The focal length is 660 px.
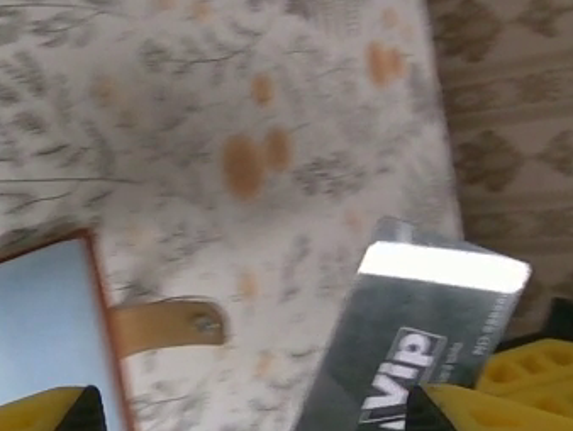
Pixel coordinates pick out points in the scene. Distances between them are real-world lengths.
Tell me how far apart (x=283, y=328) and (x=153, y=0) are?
204mm

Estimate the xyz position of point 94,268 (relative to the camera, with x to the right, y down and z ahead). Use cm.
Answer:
(-8.2, 2.3, 27.7)

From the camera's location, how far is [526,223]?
2.348 ft

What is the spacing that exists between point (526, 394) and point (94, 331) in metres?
0.165

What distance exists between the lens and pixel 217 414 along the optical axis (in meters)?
0.349

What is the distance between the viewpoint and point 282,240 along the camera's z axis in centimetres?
40.9

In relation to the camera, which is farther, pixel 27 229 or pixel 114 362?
pixel 114 362

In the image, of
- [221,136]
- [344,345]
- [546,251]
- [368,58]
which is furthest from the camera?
[546,251]

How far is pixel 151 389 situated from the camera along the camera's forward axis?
12.17 inches

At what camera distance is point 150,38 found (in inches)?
12.61

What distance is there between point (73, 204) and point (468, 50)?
0.541m

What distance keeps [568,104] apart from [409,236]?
56.4 cm

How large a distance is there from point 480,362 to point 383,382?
3.2 cm

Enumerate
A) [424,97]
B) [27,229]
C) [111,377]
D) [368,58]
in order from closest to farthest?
[27,229], [111,377], [368,58], [424,97]

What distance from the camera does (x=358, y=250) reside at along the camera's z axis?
1.625ft

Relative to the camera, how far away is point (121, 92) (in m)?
0.303

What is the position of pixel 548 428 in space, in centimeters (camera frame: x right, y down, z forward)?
(3.0, 2.4, 7.8)

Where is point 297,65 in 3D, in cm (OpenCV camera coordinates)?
(0.7, -10.1, 43.9)

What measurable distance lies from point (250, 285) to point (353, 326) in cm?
20.6

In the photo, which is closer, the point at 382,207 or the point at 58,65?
the point at 58,65

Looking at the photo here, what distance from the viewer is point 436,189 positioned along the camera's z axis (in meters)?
0.638

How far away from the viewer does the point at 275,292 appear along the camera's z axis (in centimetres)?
40.1
